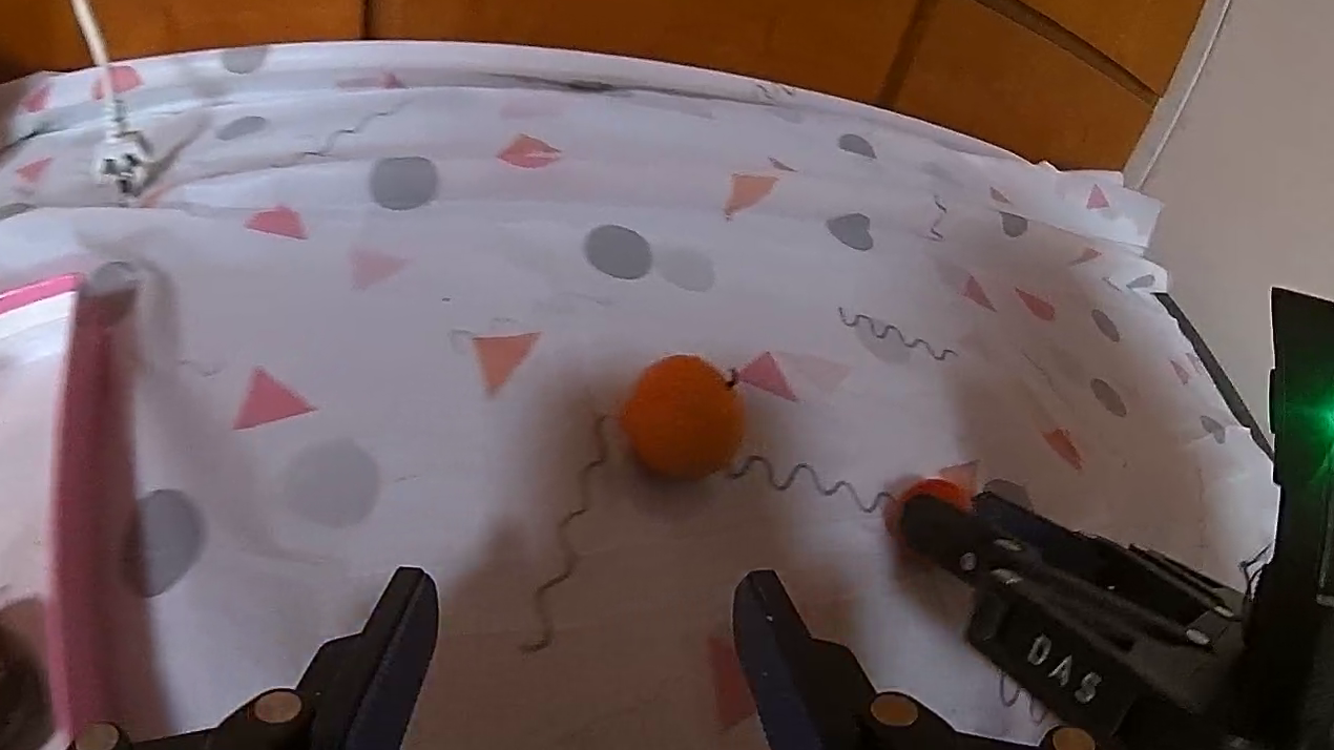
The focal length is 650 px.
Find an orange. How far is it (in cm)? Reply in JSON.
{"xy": [683, 415], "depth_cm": 18.7}
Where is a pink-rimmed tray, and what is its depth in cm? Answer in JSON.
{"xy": [83, 476], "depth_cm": 13.9}
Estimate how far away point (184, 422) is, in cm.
17.4
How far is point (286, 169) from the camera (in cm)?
25.2
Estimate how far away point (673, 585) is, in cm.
17.9
